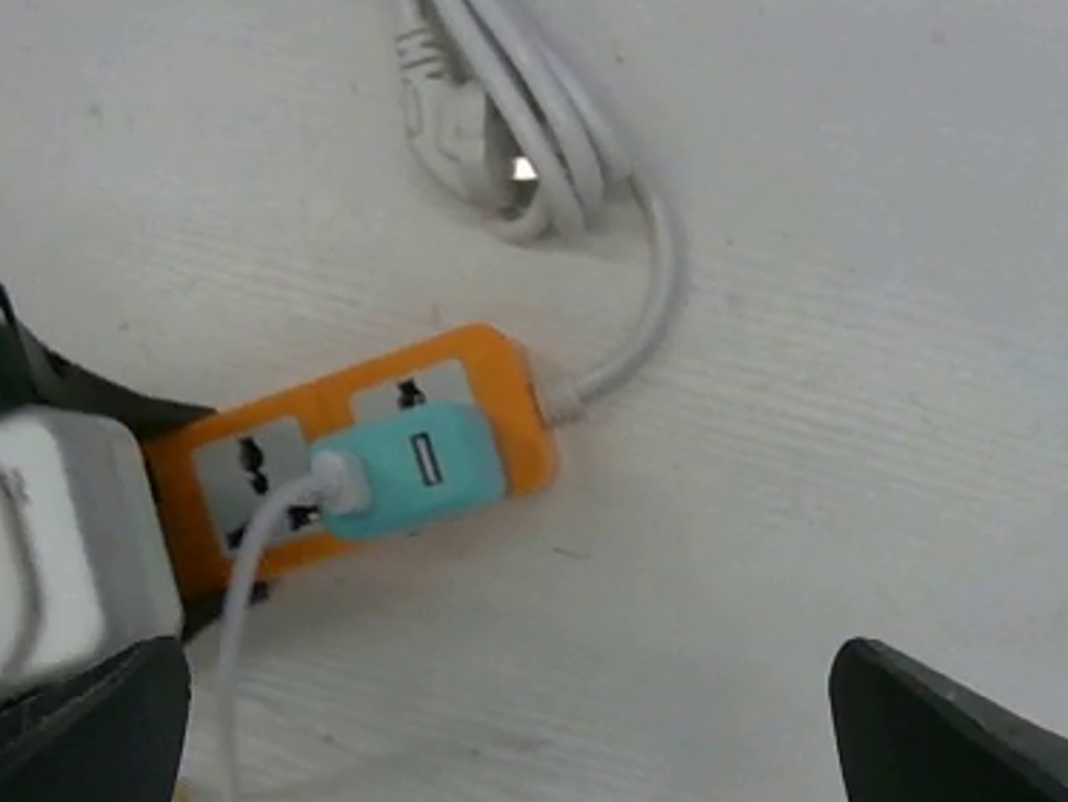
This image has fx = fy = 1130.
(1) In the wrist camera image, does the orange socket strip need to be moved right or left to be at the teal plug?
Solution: Right.
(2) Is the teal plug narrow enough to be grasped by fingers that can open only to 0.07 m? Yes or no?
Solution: Yes.
